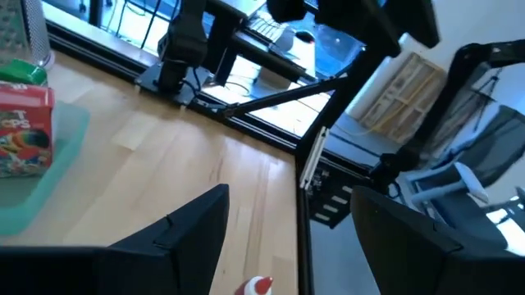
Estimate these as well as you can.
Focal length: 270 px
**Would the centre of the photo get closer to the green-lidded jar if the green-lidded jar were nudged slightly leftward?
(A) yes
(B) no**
(B) no

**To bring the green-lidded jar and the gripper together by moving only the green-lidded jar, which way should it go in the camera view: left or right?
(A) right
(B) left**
(A) right

